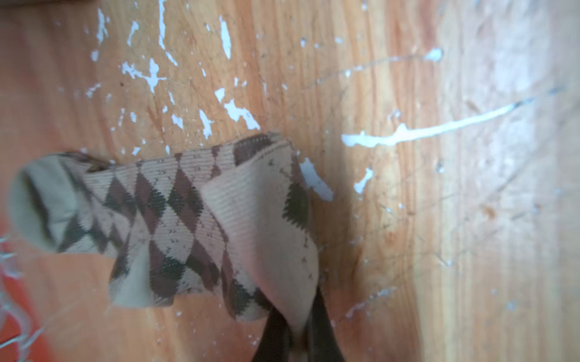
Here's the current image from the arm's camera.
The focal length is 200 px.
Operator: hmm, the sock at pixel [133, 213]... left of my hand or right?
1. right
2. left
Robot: 2.
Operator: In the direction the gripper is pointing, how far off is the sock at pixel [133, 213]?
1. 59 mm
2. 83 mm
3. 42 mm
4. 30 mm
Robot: 1.
